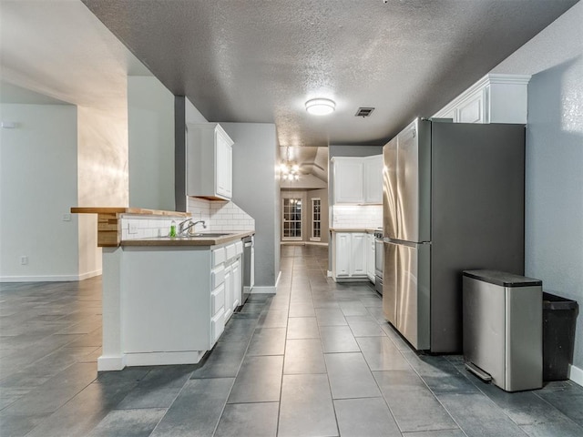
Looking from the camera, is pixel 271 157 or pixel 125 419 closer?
pixel 125 419

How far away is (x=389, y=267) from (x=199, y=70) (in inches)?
104

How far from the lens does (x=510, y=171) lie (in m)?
2.28

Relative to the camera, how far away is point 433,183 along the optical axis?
89.1 inches

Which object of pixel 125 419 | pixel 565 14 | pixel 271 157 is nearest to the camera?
pixel 125 419

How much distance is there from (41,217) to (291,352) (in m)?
4.94

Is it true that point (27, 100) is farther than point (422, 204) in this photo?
Yes

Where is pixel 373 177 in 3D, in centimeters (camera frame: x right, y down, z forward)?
(145, -71, 507)

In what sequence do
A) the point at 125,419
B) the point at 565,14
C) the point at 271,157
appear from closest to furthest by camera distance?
the point at 125,419
the point at 565,14
the point at 271,157

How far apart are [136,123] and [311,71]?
2.20 meters

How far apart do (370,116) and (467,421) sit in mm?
3455

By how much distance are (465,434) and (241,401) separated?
3.83ft

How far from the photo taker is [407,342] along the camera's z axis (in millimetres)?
2484

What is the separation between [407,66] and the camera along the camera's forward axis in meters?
2.60

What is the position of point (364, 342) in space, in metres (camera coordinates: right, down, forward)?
(0.63, 1.07, 2.49)

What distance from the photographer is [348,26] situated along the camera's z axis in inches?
81.3

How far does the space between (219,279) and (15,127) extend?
4984mm

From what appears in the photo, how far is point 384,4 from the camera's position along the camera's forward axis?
1848mm

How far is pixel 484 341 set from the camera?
193cm

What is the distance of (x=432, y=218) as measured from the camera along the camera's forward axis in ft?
7.45

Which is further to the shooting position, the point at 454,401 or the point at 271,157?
the point at 271,157

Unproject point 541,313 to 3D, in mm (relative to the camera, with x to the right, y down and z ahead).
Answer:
(1576, 600, 1814)

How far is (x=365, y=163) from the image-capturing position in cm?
516
